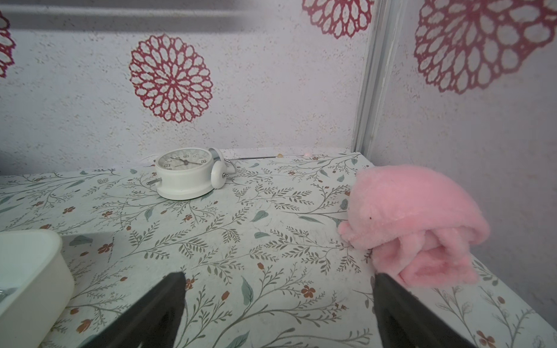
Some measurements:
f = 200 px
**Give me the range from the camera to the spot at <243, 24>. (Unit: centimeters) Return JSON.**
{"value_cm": 41.6}

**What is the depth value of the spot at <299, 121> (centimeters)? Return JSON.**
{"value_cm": 52.3}

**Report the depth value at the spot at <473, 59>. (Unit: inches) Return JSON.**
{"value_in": 11.0}

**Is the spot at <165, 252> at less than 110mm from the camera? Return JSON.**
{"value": false}

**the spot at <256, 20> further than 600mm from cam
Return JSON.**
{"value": false}

